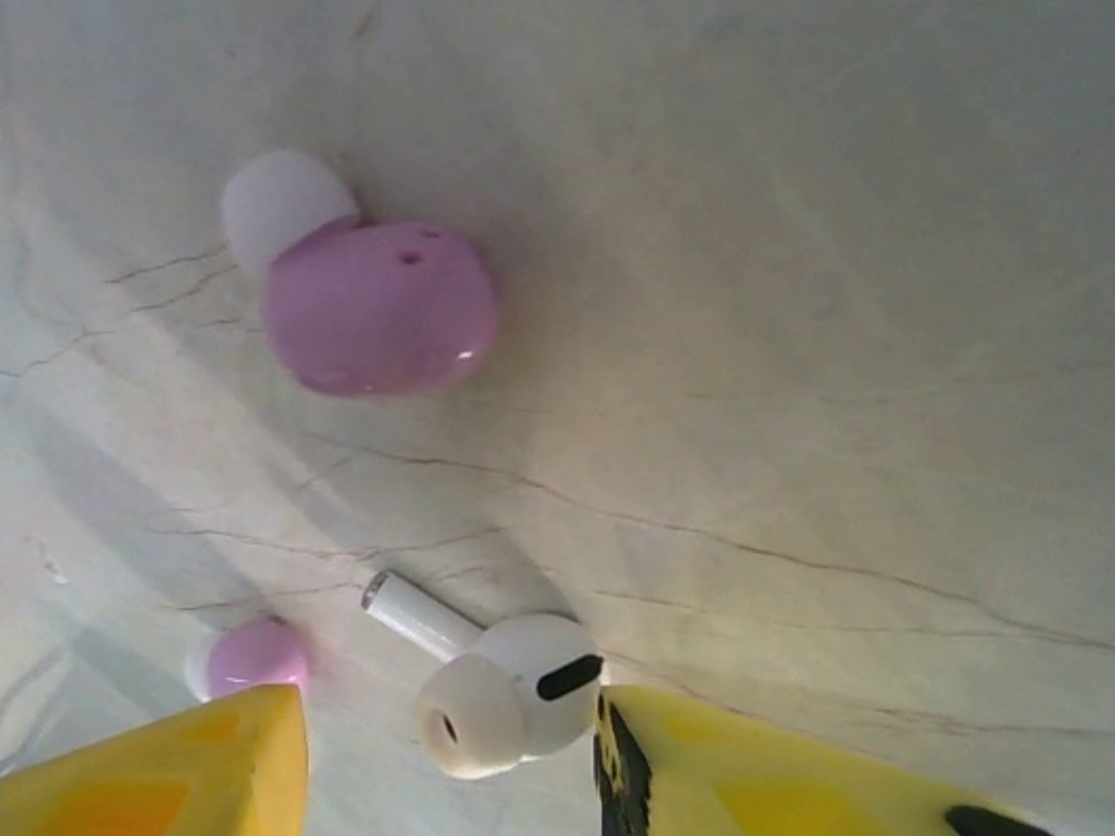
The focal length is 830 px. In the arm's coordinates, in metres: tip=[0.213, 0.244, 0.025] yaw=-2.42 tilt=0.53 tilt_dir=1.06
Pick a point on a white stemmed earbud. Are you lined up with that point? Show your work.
White stemmed earbud: pixel (499, 693)
Spot straight below the gripper: (456, 715)
Error right in the picture ≈ 0.003 m
Error up in the picture ≈ 0.002 m
Picture right, in the arm's axes = (cos(yaw), sin(yaw)) = (cos(-2.42), sin(-2.42)) = (-0.751, -0.661)
Picture up, in the arm's axes = (-sin(yaw), cos(yaw)) = (0.661, -0.751)
Move = error right × picture right + error up × picture up = 0.003 × (-0.751, -0.661) + 0.002 × (0.661, -0.751) = (-0.001, -0.003) m
New position = tip + move = (0.213, 0.244) + (-0.001, -0.003) = (0.212, 0.241) m
Distance to move = √((-0.001)² + (-0.003)²) = 0.003 m
Lined up (within 0.02 m)? 0.003 < 0.02, so yes
